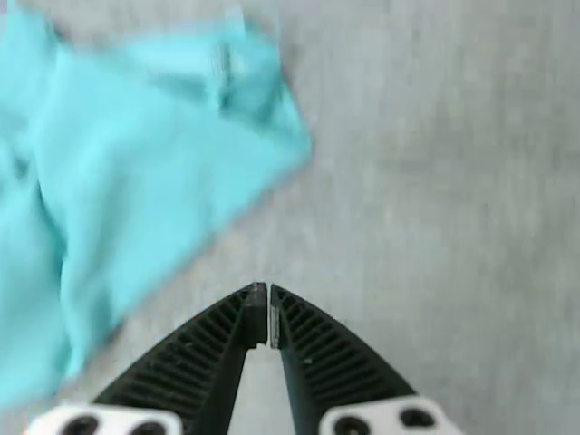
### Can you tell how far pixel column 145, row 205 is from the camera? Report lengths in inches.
It's roughly 8.4 in from the lens.

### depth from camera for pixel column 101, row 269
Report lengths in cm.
It's 21.6 cm away.

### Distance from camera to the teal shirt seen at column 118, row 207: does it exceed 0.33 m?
No.

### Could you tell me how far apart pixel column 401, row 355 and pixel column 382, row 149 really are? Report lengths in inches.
Close to 4.7 in.

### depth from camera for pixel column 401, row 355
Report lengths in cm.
Maybe 23.7 cm.

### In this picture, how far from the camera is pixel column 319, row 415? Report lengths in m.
I'd say 0.077 m.

